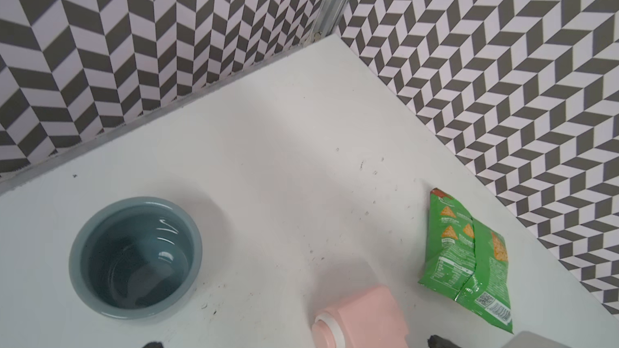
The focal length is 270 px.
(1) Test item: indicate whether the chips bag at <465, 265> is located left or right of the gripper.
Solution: Right.
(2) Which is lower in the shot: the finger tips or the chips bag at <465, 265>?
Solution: The finger tips.
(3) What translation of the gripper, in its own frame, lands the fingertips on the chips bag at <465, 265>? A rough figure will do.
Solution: 0.22m to the right / 0.14m down / 0.20m forward.
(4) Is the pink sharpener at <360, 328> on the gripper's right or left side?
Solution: Right.
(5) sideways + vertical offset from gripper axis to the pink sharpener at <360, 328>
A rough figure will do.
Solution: 0.07m to the right / 0.12m down.
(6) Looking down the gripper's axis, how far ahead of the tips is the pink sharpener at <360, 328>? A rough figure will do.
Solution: 0.10m.
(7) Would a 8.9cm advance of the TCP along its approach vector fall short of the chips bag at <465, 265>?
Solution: Yes.
